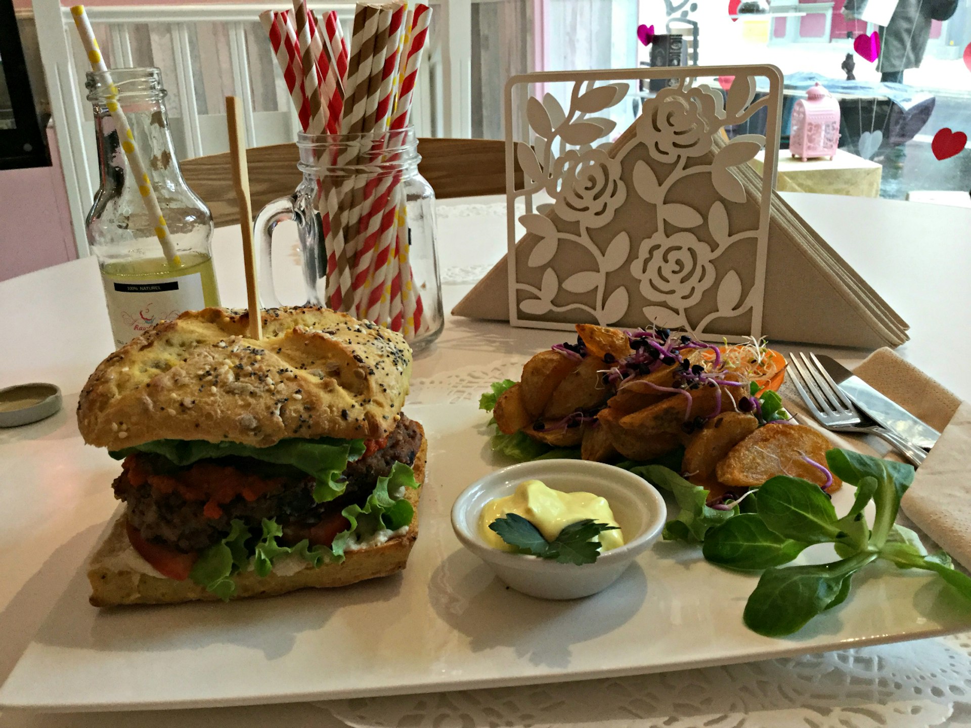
### Can you see whether the paper straw at x=398, y=124 or the fried potato wedge pile is farther from the camera?
A. the fried potato wedge pile
B. the paper straw
B

### Find the distance between the poppy seed bun and the camera.
A. 21.5 cm
B. 44.2 cm
C. 10.5 cm
B

### I need to know which is nearer the camera, the spot at x=681, y=190 or the bottom bun half.
A. the spot at x=681, y=190
B. the bottom bun half
B

### How far is the poppy seed bun at x=250, y=379 away from the fried potato wedge pile at x=656, y=412?
A. 23.3 cm
B. 16.1 cm
B

